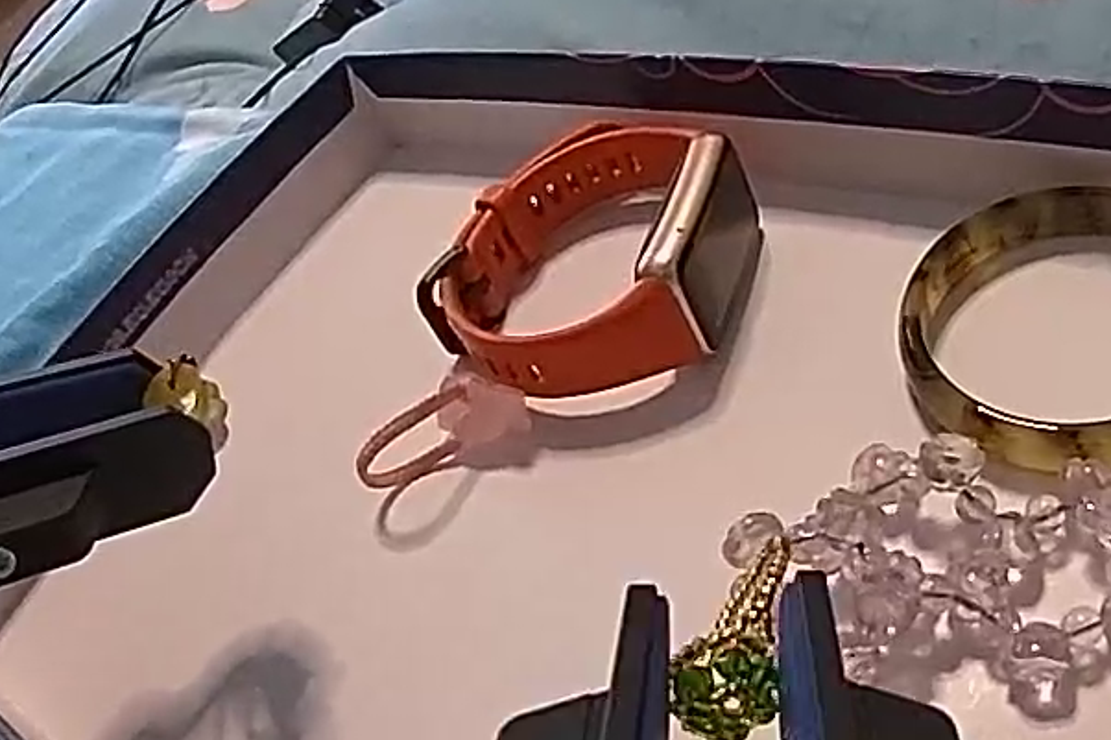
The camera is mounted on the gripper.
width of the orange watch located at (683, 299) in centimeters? ~7.0 centimeters.
